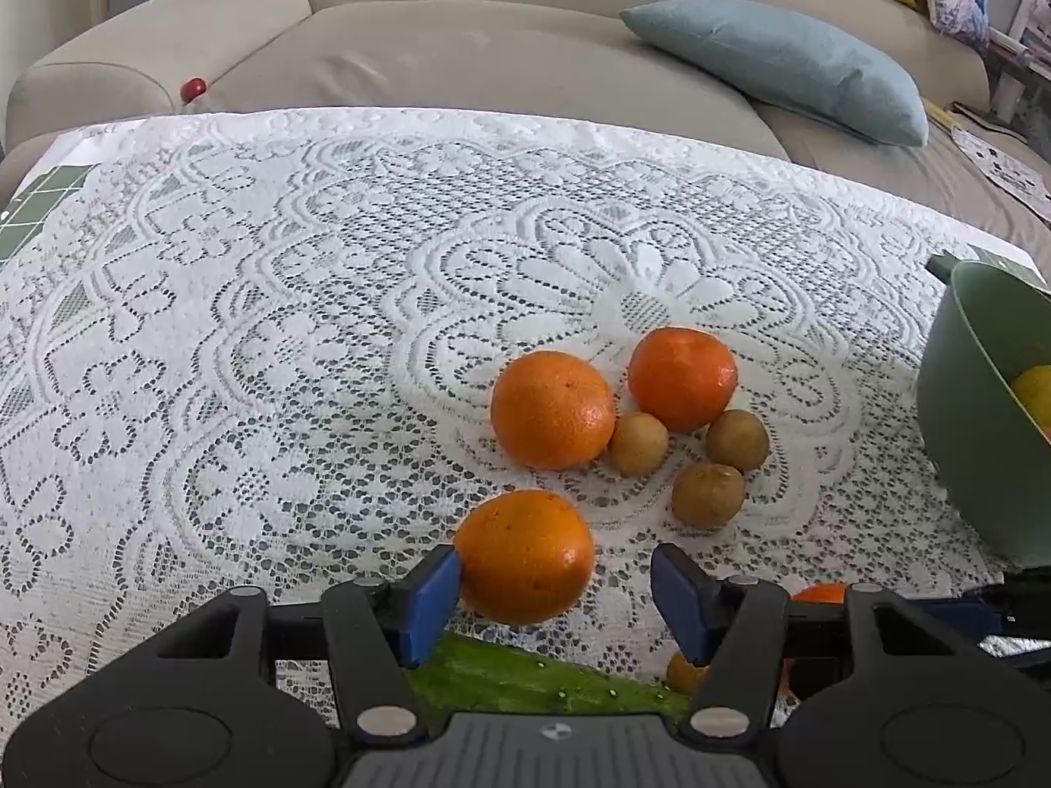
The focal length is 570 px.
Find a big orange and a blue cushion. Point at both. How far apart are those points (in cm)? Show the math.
Big orange: at (524, 546), depth ≈ 14.8 cm
Blue cushion: at (790, 60), depth ≈ 59.1 cm
Difference across the image ≈ 60.3 cm
Depth difference = 59.1 - 14.8 = 44.3 cm
Total distance = √(difference across the image² + depth difference²) = √(60.3² + 44.3²) = 74.8 cm
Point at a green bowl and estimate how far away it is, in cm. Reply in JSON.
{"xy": [997, 327], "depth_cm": 28.3}
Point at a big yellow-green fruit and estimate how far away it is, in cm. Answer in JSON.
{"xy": [1035, 386], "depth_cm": 25.4}
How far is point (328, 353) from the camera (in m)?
0.24
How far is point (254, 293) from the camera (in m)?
0.26
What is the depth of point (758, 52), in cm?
60.0
